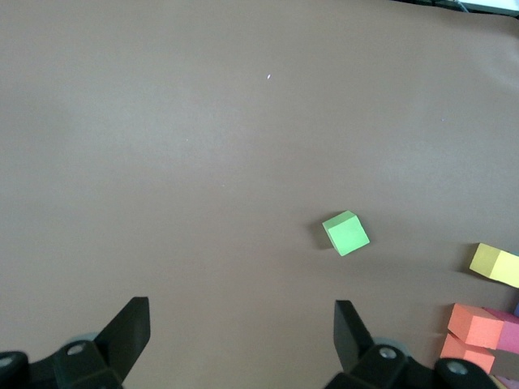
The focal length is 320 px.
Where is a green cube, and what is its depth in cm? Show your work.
Position in the image: (346, 234)
Edges: (337, 216), (354, 250)
Apparent size = √((354 − 337)² + (250 − 216)²) = 38 px
Real size ≈ 7.3 cm
Depth = focal length × real size ÷ apparent size = 320 × 7.3 ÷ 38 = 61.5 cm
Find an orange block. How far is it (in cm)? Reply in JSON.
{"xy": [455, 348], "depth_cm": 64.5}
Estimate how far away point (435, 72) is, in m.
0.625
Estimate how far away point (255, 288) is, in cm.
66.8
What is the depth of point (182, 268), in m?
0.666
